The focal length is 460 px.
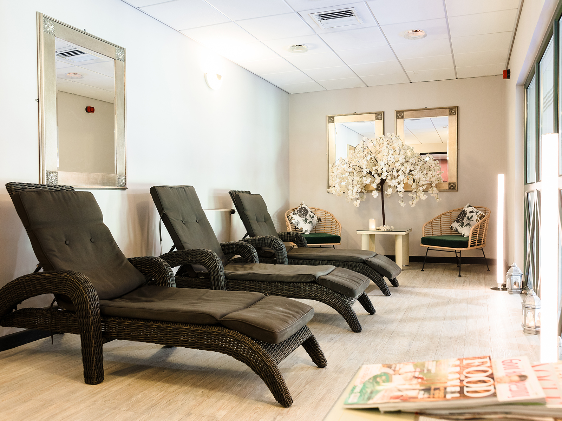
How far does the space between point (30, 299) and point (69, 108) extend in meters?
1.40

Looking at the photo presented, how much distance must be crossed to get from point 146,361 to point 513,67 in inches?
187

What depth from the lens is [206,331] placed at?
2.30 meters

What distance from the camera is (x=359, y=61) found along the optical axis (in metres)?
5.74

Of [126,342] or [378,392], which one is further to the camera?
[126,342]

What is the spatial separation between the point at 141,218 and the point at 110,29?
1.63 meters

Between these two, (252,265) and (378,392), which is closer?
(378,392)

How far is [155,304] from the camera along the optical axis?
2548 millimetres

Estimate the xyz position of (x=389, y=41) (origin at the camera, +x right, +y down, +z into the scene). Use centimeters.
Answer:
(117, -184, 499)

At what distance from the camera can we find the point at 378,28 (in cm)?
461

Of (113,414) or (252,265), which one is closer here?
(113,414)

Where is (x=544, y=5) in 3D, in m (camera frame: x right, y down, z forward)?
(1.68, -1.30, 2.90)

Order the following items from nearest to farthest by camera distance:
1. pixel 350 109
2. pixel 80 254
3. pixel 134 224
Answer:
pixel 80 254 < pixel 134 224 < pixel 350 109

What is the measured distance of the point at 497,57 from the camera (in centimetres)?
556

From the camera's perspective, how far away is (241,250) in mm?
4180

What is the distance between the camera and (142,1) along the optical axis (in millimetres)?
3992

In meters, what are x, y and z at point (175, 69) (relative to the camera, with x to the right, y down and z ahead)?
(-1.07, -1.42, 4.67)

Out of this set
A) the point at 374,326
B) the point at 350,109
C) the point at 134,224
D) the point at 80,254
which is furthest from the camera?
the point at 350,109

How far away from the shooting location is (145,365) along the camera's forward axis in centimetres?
271

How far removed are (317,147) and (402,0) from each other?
357 cm

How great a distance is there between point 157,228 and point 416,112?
4.30m

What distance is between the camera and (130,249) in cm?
408

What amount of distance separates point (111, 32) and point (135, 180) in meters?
1.25
